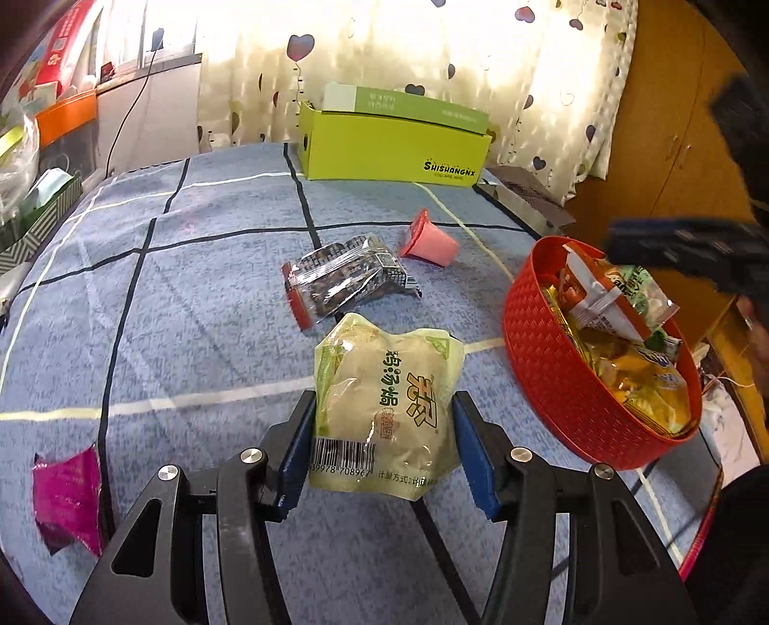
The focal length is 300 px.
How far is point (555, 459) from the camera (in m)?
0.147
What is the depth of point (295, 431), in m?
0.085
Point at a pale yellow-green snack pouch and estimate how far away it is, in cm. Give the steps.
Position in the image: (385, 389)
Edges: (317, 403), (451, 410)
Size in pixels = sqrt((451 - 317)**2 + (410 - 403)**2) = 134 px
Real size ~ 5.0 cm
Depth = focal length * real size / size in pixels = 300 * 5.0 / 134 = 11.2 cm
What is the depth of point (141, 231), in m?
0.214
